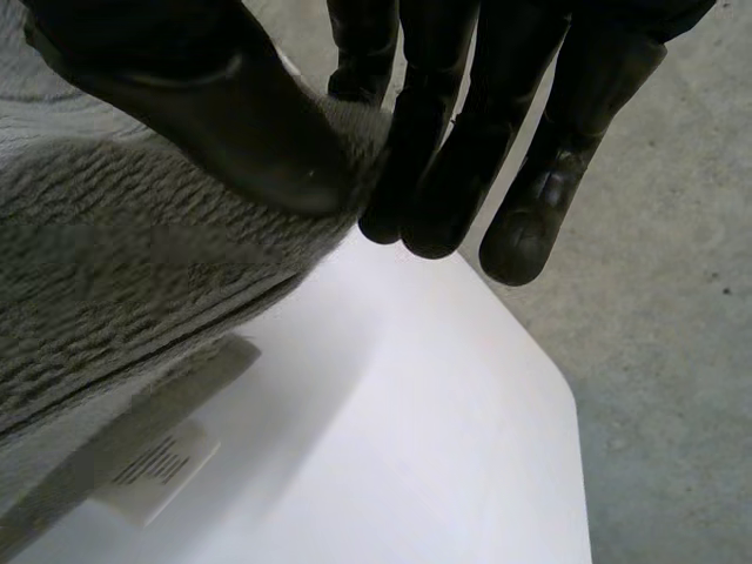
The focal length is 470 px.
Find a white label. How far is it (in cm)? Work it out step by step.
Pixel: (149, 482)
Edges: (119, 511), (201, 429)
Size in pixels = √((201 - 119)² + (511 - 429)²) = 116 px
True size ≈ 4.2 cm
Distance from the camera = focal length × true size / size in pixels = 470 × 4.2 / 116 = 17.0 cm
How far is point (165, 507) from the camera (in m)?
0.169
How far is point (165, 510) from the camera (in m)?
0.169
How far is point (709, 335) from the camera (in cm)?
54.4
